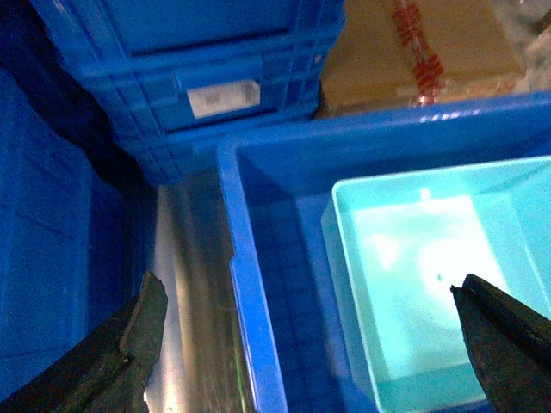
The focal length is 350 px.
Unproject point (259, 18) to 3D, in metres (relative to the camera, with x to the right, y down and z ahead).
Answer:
(-0.024, -0.205, 0.366)

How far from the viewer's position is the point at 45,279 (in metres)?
0.379

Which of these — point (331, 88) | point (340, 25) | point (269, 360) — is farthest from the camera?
point (331, 88)

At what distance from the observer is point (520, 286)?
479 mm

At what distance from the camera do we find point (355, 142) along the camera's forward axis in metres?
0.361

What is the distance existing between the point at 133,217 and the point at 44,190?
216 mm

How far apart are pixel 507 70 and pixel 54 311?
0.771 m

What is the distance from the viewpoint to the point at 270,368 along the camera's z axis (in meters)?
0.262

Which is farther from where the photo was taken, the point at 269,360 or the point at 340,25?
the point at 340,25

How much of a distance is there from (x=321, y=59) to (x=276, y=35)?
76 mm

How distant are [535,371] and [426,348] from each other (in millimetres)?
413

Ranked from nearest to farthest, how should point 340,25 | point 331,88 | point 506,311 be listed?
point 506,311
point 340,25
point 331,88

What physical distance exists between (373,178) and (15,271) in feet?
1.208

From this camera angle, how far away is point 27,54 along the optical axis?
0.375 metres

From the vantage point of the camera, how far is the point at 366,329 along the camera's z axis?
0.437m

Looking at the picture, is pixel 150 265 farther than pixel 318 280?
Yes

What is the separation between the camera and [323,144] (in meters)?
0.354

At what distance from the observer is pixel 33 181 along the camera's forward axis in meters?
0.373

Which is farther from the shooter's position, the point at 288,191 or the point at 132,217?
the point at 132,217

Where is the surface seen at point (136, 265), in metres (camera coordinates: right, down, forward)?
(-0.245, 0.086, 0.589)

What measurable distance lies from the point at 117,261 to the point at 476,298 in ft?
1.928

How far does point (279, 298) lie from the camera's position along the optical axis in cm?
44.6

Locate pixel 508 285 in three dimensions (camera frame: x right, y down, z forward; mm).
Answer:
(309, 98, 479)
